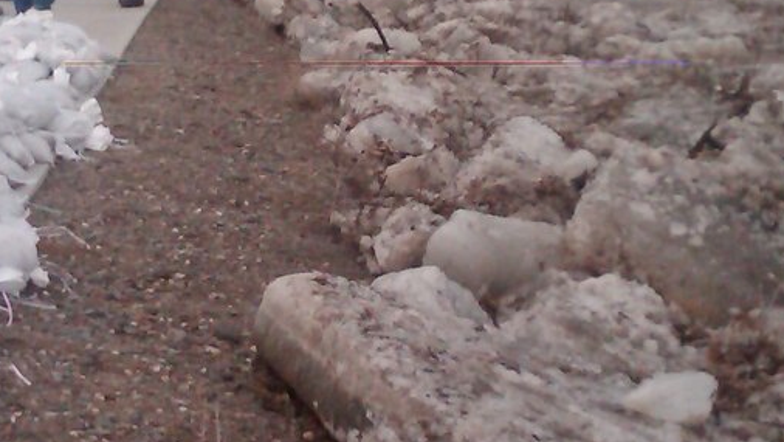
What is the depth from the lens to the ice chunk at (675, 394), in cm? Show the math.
Opposite edges: (623, 397), (716, 397)
Physical span across the line of sight ~ 29.5 cm
Span in pixels = 716 - 623 = 93 px
Focal length ~ 1530 px
Distance from the camera = focal length * physical span / span in pixels = 1530 * 29.5 / 93 = 485.3 cm
